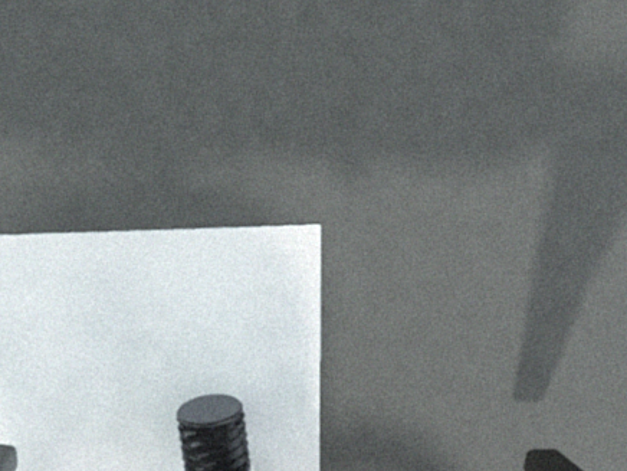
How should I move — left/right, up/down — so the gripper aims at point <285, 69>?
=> Right by 0.2cm and up by 7.4cm.
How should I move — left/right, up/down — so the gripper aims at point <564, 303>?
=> Right by 5.9cm and up by 2.9cm.
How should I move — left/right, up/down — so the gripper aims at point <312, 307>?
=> Right by 0.8cm and up by 2.8cm.
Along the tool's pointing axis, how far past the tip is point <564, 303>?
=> 1.1cm.
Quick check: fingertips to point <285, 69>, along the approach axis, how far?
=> 1.4cm.
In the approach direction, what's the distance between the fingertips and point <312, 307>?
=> 1.2cm.
